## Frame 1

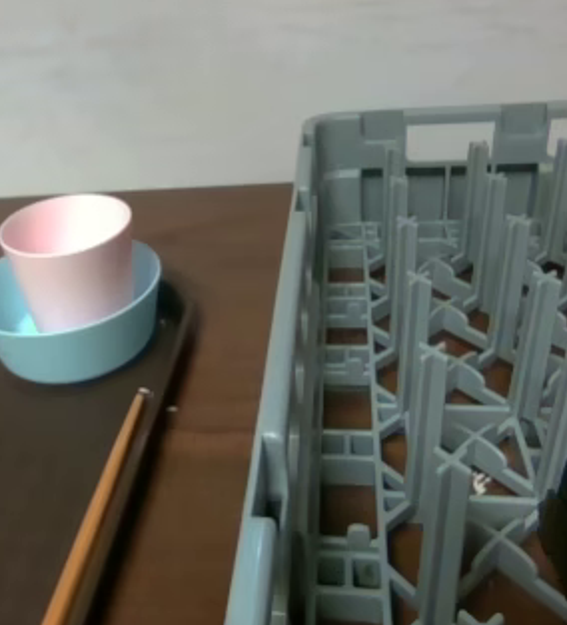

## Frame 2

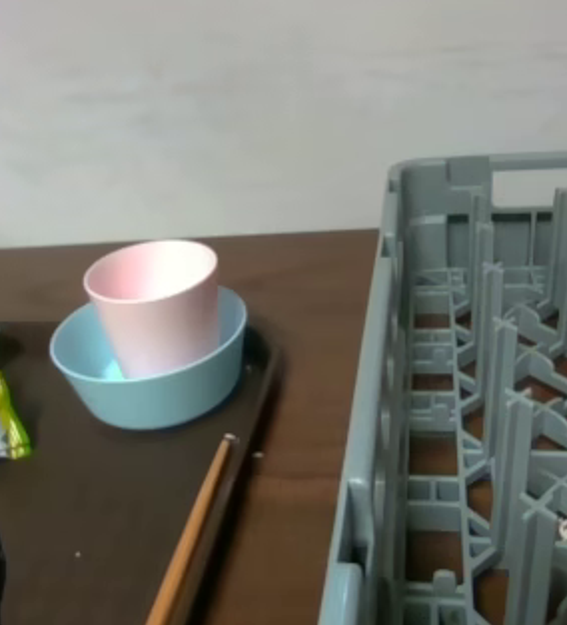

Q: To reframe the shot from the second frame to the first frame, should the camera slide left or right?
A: Right.
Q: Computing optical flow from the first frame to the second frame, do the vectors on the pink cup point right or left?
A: Right.
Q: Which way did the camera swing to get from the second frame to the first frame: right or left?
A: Right.
